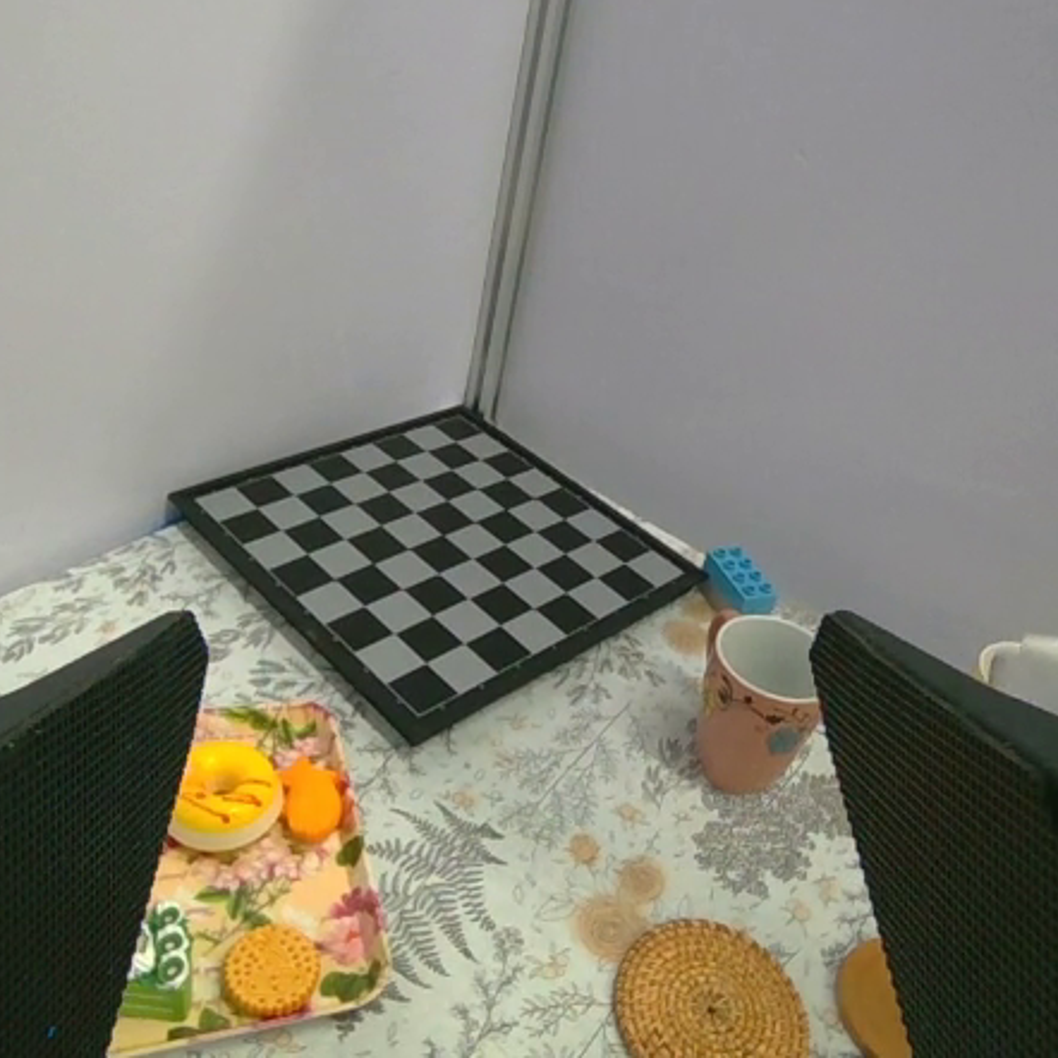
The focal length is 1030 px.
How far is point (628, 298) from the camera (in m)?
0.96
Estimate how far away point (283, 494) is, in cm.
85.3
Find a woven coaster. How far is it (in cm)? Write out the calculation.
Pixel: (709, 992)
Edges: (613, 988), (793, 988)
Apparent size = 793 − 613 = 180 px
Real size ≈ 10.4 cm
Distance from the camera = focal length × real size / apparent size = 1030 × 10.4 / 180 = 59.5 cm
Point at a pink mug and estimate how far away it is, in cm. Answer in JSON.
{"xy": [757, 707], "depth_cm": 63.8}
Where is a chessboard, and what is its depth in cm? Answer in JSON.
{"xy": [427, 554], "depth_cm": 82.1}
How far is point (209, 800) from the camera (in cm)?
57.9
